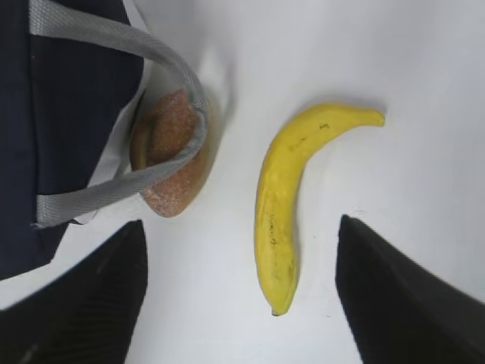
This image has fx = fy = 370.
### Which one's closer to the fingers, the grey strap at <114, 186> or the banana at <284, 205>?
The grey strap sits closer.

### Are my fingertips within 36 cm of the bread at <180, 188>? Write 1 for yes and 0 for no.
1

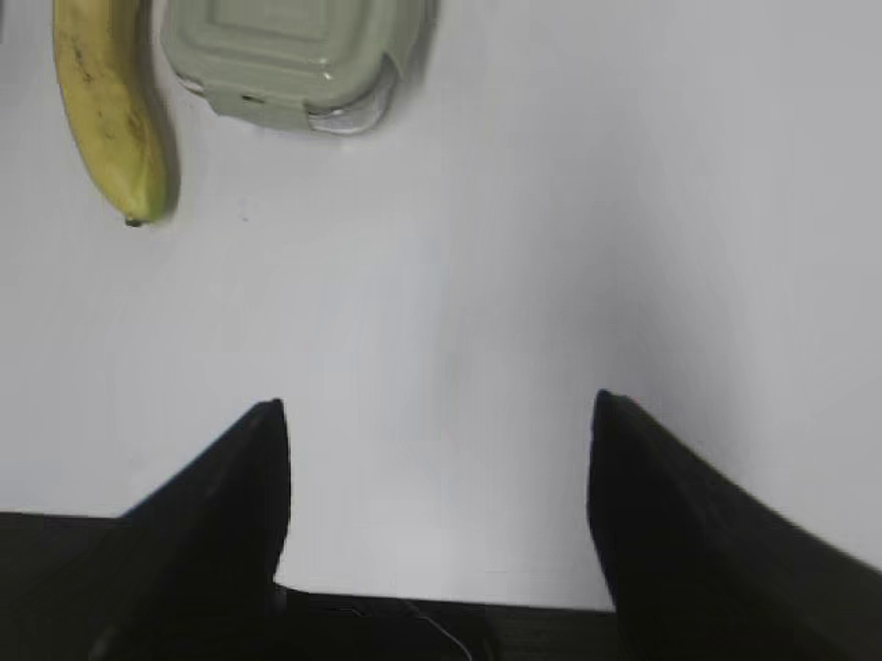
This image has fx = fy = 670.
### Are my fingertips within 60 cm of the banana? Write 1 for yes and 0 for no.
1

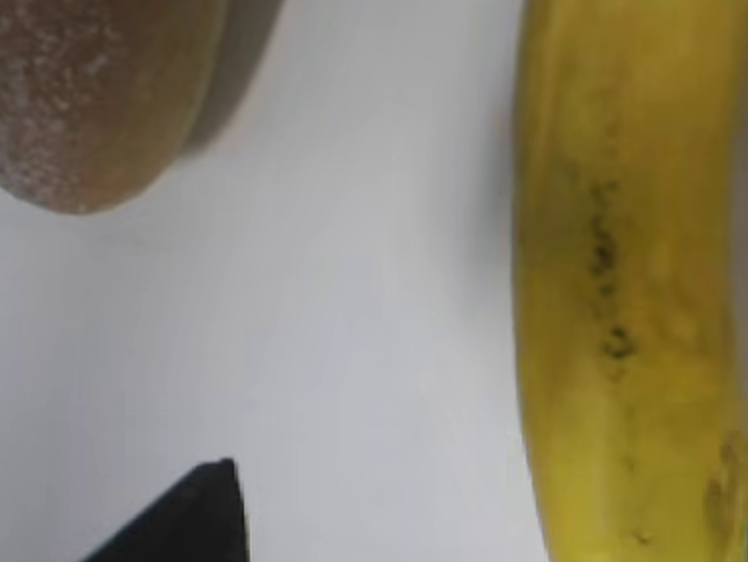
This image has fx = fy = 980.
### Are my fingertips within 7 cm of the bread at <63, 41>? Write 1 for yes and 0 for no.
0

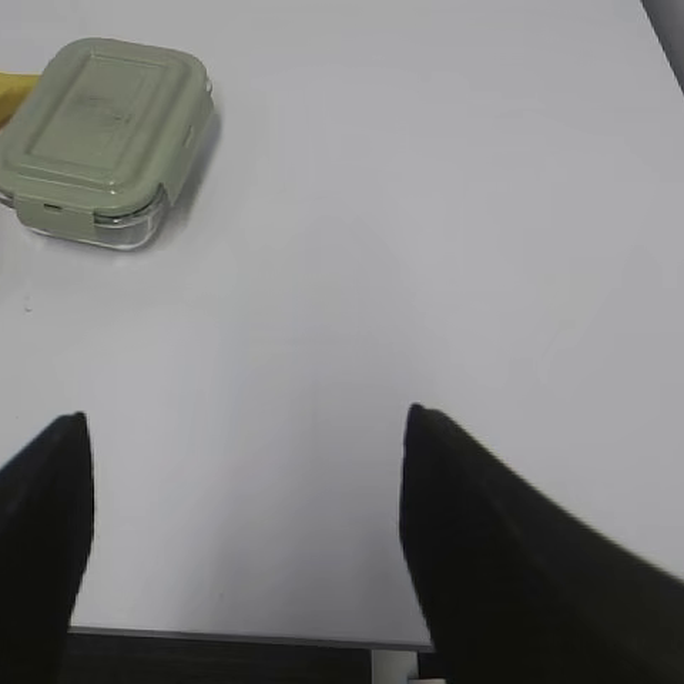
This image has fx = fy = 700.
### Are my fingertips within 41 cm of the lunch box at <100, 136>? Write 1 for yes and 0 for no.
1

